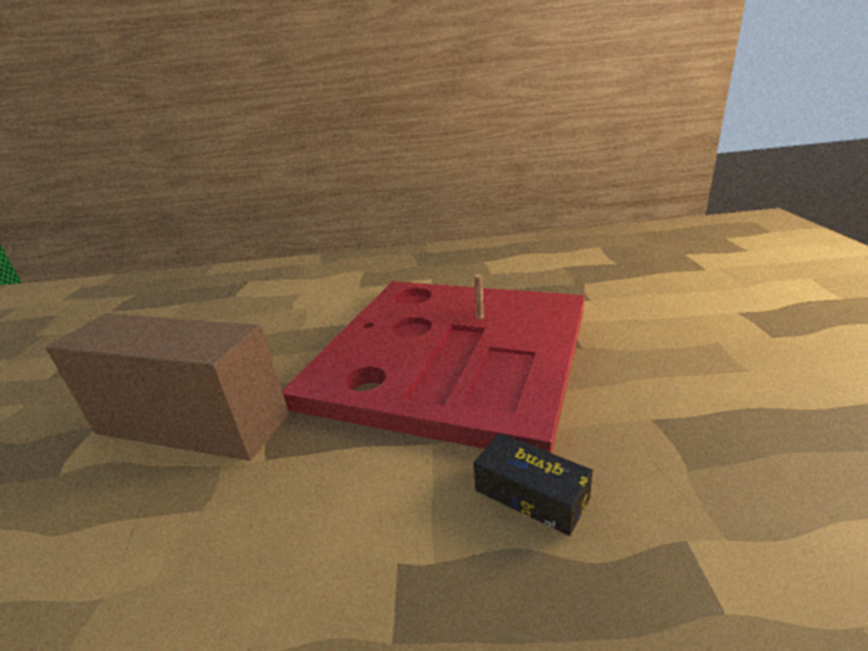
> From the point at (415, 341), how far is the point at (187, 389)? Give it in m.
~0.190 m
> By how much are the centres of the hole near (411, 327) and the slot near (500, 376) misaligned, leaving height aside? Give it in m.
~0.117 m
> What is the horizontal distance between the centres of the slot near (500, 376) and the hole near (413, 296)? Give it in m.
~0.175 m
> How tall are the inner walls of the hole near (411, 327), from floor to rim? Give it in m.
~0.007 m
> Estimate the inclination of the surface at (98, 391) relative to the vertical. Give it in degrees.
~0°
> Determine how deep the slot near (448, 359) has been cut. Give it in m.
~0.006 m
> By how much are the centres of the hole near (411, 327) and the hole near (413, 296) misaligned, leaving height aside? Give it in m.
~0.068 m
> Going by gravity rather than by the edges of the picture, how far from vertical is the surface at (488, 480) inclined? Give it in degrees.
~0°
